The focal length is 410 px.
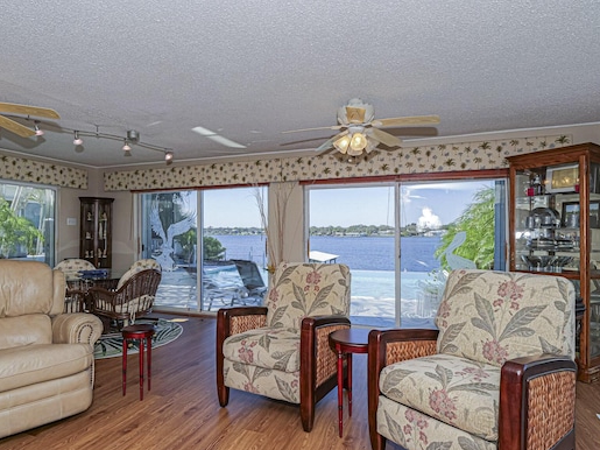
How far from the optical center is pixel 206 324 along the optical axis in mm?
5766

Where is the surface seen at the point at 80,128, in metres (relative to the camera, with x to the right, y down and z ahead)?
(-2.38, -1.05, 4.34)

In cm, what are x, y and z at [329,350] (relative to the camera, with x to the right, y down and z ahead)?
(20, 89, 297)

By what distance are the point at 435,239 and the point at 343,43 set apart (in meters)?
3.35

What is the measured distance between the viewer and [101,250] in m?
6.65

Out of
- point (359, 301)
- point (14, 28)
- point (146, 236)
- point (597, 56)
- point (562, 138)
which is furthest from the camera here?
point (146, 236)

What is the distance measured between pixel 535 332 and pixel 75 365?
2.88 meters

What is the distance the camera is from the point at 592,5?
211cm

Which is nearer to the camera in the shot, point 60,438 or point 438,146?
point 60,438

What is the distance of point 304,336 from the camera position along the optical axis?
2.72m

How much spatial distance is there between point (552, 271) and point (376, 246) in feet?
6.40

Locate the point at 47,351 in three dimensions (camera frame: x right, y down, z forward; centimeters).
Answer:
(-167, 84, 264)

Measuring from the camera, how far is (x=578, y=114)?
13.5 ft

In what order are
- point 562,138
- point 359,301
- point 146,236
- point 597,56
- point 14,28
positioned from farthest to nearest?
point 146,236
point 359,301
point 562,138
point 597,56
point 14,28

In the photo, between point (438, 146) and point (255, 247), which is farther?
point (255, 247)

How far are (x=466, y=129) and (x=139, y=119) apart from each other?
3.51m

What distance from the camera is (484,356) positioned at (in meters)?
2.47

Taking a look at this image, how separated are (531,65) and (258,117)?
89.7 inches

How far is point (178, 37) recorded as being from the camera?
233 cm

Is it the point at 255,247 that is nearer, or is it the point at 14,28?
the point at 14,28

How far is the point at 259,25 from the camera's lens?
2.21 meters

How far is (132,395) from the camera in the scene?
10.5ft

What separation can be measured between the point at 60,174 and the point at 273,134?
373 cm
